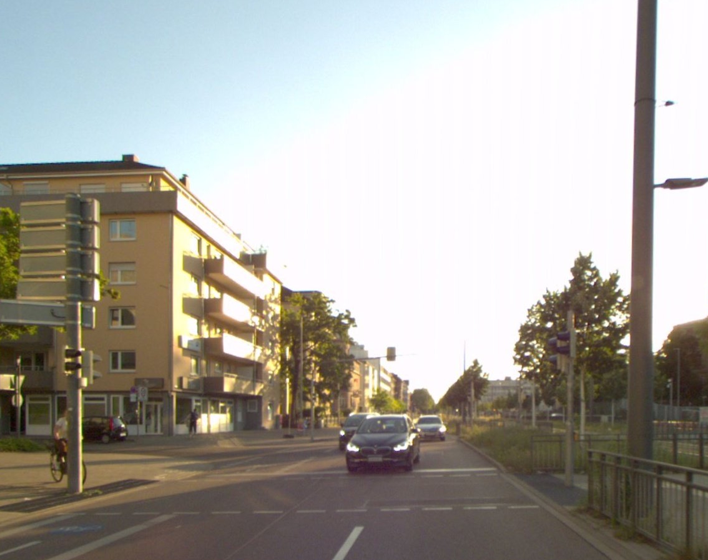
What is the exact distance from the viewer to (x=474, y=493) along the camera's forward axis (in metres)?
10.7

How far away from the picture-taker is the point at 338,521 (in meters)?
8.42

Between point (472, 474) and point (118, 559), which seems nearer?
point (118, 559)

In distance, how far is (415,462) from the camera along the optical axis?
18083mm

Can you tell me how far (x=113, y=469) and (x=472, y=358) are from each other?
33658 mm

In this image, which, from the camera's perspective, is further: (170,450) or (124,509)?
(170,450)

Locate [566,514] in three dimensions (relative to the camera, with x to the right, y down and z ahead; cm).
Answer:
(339, 363, 827)

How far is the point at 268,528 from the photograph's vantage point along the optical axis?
816 centimetres

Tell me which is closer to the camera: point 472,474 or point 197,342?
point 472,474

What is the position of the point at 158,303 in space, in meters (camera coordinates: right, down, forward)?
(-12.10, 1.63, 37.05)

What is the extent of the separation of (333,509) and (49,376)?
32856 millimetres

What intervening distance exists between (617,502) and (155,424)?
35346 mm

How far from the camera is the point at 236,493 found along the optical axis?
39.9ft

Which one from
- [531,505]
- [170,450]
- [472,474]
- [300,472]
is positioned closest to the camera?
[531,505]

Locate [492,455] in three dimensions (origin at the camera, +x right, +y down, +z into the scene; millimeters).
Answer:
(4705, 5760, 18115)

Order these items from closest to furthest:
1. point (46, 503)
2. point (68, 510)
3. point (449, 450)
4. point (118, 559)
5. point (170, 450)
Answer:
point (118, 559) < point (68, 510) < point (46, 503) < point (449, 450) < point (170, 450)

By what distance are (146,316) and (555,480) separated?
3045cm

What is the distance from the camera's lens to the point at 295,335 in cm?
6213

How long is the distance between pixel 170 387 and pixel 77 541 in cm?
2924

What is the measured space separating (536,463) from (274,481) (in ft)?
22.0

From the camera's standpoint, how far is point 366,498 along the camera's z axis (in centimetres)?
1075

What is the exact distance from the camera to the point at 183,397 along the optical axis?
38.5m

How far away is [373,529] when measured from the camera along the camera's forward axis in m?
7.71
